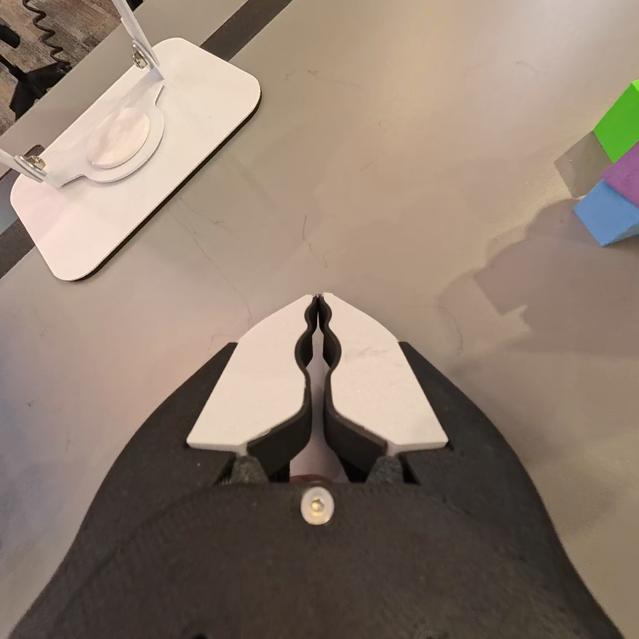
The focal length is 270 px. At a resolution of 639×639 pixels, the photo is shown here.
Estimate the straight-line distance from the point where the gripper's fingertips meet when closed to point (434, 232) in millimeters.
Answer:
80

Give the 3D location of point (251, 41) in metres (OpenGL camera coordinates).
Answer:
(-0.061, 0.250, -0.241)

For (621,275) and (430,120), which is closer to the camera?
(621,275)

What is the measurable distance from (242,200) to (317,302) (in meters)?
0.121

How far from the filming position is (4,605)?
0.155 m

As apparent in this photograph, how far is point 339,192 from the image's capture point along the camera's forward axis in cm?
17.9

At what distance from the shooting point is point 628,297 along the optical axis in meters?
0.126

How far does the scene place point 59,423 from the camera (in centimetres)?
18.0

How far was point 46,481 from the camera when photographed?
17.0cm

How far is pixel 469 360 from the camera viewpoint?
0.442 ft

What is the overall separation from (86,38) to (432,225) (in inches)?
118.25

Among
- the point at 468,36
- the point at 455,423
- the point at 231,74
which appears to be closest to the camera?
the point at 455,423

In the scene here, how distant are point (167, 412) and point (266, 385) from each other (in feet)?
0.085

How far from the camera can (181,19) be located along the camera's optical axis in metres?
0.277

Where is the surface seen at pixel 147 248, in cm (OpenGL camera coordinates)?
(-13.1, 5.4, -20.4)

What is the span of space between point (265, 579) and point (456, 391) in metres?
0.062

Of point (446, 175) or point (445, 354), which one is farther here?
point (446, 175)

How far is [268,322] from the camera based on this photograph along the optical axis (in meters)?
0.105

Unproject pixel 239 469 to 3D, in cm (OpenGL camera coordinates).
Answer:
(-1.7, -3.2, -5.8)

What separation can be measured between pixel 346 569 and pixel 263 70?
12.44 inches

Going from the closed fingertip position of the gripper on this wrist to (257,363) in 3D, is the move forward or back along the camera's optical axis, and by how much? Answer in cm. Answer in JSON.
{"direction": "back", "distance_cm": 5.7}

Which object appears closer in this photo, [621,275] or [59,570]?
[59,570]

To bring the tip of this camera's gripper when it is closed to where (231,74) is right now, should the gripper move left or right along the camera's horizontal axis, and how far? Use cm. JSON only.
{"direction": "left", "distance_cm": 7.5}

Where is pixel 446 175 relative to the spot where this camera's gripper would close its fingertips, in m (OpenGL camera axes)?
(0.078, 0.078, -0.021)

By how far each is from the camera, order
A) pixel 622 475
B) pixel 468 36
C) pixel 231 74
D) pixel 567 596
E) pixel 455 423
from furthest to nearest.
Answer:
pixel 231 74 → pixel 468 36 → pixel 622 475 → pixel 455 423 → pixel 567 596

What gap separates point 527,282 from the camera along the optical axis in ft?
0.453

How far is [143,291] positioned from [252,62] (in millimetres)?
219
